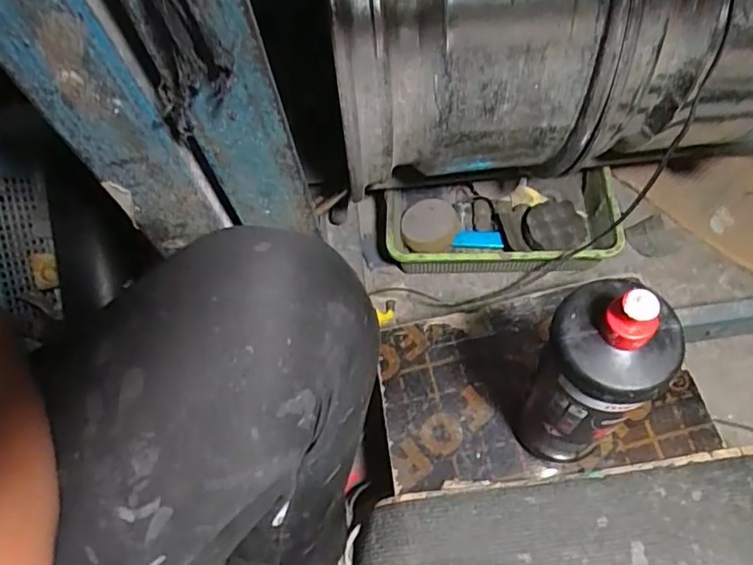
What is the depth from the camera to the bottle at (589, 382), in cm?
44.2
